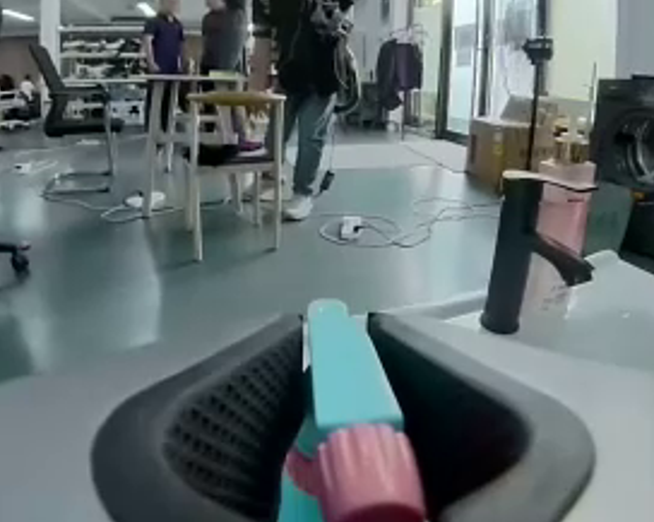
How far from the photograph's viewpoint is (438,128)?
4770 mm

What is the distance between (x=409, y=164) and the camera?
331.8cm

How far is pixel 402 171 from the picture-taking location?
3052mm

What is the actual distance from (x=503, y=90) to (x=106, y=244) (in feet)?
13.114

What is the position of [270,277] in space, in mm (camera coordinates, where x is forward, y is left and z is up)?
(1473, 221, -70)

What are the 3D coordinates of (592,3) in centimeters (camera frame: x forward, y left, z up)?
(218.4, -237.3, 205.0)

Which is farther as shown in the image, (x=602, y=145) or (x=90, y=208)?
(x=90, y=208)

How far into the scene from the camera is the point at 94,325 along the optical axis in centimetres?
111.0

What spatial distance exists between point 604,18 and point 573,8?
1.217ft

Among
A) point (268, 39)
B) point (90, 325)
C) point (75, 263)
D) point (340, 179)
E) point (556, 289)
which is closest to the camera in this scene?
point (556, 289)

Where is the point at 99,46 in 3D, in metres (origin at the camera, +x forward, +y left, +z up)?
(4.508, 3.672, 3.108)

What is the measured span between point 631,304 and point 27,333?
1.472 meters

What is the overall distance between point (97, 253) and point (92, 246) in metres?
0.085

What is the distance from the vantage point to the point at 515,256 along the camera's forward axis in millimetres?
375

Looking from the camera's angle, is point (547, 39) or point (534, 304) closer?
point (534, 304)

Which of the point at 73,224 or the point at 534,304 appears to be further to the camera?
the point at 73,224

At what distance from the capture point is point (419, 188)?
103.86 inches

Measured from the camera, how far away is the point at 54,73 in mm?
1864

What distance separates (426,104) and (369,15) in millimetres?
2061

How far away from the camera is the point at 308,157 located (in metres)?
1.926

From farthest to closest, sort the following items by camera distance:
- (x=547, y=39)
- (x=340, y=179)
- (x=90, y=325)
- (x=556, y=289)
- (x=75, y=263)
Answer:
(x=340, y=179), (x=547, y=39), (x=75, y=263), (x=90, y=325), (x=556, y=289)

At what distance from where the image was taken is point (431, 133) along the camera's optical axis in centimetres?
496.4

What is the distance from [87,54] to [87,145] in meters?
2.282
